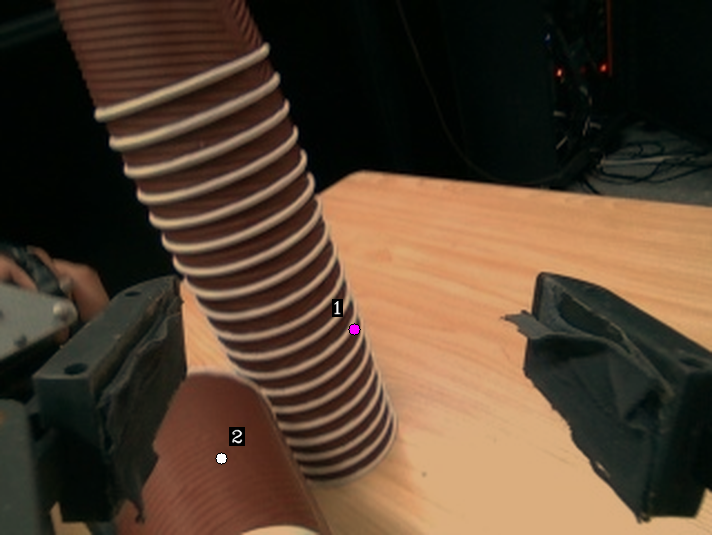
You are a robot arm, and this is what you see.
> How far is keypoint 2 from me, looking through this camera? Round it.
19 cm
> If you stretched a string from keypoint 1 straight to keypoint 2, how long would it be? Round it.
12 cm
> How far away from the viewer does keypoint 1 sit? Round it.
29 cm
